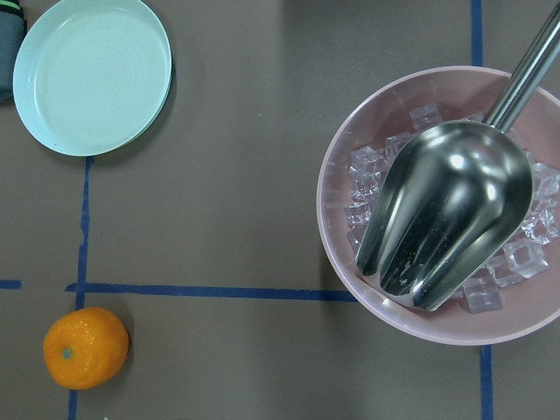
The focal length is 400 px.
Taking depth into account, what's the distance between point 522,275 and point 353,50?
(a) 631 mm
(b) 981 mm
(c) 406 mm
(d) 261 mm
(d) 261 mm
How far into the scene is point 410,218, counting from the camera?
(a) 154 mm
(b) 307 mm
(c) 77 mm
(b) 307 mm
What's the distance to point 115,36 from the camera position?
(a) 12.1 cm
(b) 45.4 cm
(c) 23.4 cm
(b) 45.4 cm
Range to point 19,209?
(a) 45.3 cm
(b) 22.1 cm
(a) 45.3 cm
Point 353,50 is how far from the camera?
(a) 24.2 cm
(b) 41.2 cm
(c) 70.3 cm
(b) 41.2 cm
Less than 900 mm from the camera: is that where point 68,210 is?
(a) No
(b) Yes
(b) Yes
